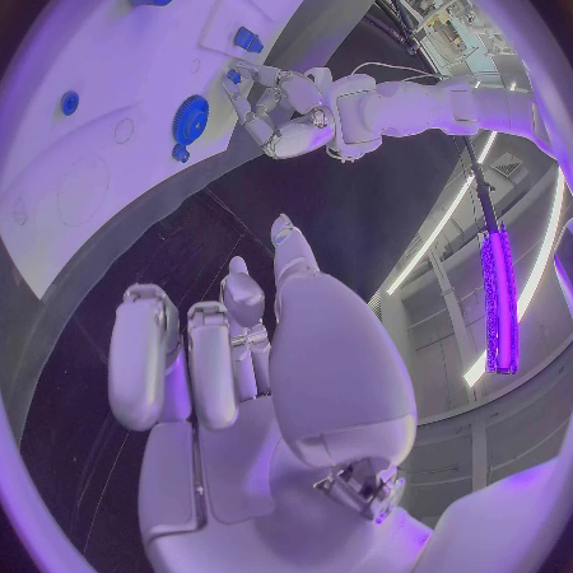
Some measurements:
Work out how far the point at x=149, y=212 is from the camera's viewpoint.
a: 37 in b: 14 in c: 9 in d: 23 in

c

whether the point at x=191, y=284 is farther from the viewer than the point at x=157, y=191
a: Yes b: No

a

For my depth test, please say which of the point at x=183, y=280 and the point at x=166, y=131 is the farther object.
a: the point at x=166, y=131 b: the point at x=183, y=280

b

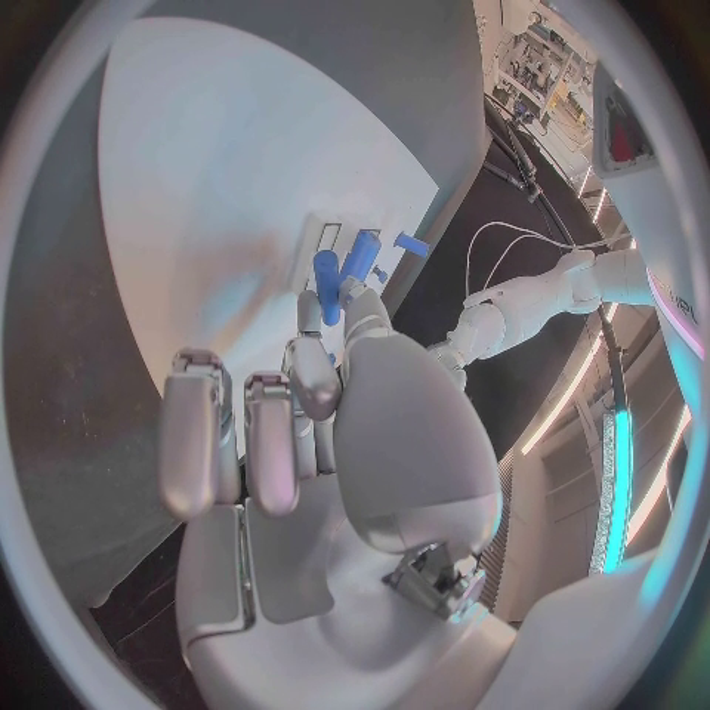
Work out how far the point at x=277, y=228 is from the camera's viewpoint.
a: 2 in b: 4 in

b

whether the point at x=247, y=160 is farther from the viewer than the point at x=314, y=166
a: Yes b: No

b

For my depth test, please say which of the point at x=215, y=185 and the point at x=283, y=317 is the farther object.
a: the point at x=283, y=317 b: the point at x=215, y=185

a

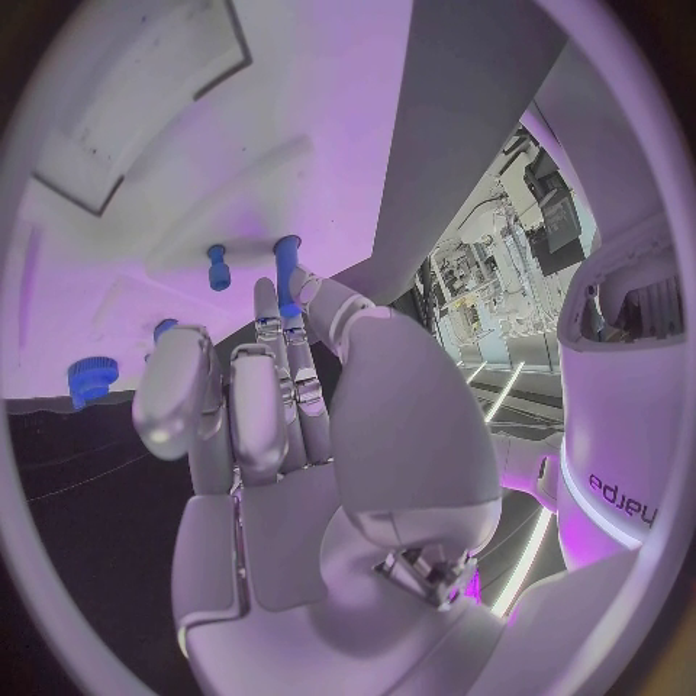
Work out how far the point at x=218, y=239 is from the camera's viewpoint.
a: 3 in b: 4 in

b

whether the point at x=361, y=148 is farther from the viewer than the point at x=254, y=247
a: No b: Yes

a

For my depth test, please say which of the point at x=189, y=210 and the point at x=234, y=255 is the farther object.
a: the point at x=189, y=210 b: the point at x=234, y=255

b

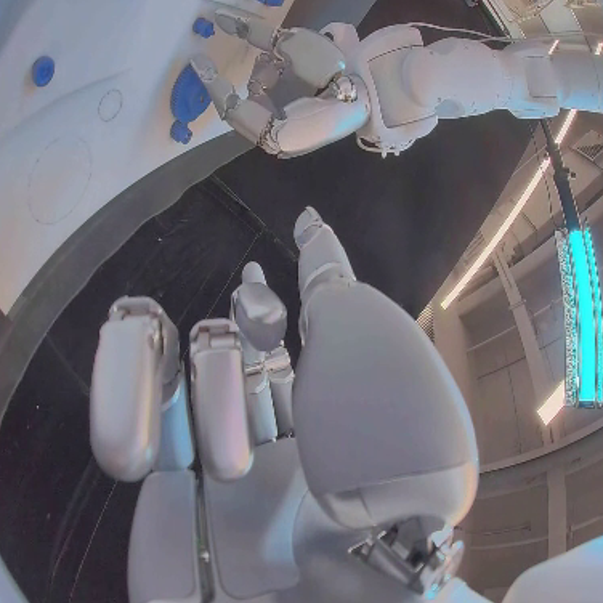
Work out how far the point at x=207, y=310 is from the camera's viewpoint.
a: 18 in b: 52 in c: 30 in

c

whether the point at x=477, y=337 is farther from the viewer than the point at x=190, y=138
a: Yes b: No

a

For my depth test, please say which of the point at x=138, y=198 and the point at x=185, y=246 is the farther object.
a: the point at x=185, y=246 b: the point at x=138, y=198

a

